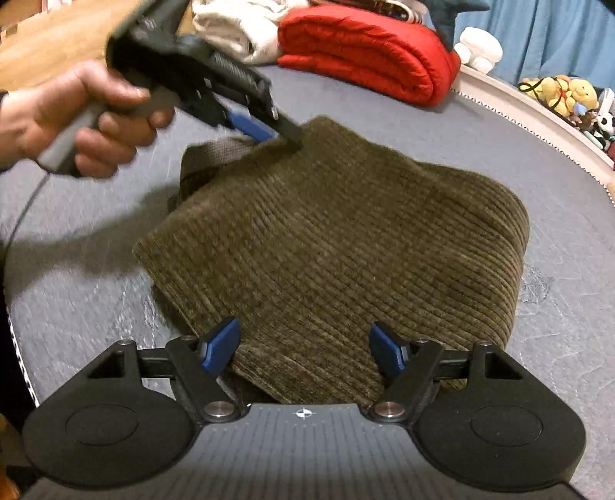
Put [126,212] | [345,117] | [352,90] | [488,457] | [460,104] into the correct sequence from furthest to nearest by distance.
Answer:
[460,104] > [352,90] > [345,117] > [126,212] > [488,457]

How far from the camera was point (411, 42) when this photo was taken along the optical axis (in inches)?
23.81

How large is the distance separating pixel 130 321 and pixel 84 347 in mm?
55

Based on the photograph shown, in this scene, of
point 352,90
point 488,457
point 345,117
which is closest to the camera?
point 488,457

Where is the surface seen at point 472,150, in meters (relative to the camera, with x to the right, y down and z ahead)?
(0.393, -0.260, 0.567)

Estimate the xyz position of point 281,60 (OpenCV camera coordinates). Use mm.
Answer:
(-98, -739, 875)

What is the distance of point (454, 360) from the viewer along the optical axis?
3.37 inches

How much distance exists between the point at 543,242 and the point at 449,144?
315 mm

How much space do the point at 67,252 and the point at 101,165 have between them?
151 mm

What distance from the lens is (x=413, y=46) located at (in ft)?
1.98

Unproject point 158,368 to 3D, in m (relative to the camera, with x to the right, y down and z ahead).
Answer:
(-0.049, 0.036, 0.081)

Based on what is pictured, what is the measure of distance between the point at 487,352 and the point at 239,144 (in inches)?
11.48

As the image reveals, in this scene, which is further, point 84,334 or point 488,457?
point 84,334

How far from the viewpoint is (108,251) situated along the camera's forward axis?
0.870ft

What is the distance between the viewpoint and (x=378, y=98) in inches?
28.79

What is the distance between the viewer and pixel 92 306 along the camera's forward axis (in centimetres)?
22.0

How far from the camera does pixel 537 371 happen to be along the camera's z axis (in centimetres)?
21.7

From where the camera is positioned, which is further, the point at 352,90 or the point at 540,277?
the point at 352,90

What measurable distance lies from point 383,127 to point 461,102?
672mm

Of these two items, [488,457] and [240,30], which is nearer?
[488,457]

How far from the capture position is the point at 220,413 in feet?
0.18

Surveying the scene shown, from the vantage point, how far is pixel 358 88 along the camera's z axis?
789 millimetres

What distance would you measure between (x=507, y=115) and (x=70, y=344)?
148.6 centimetres
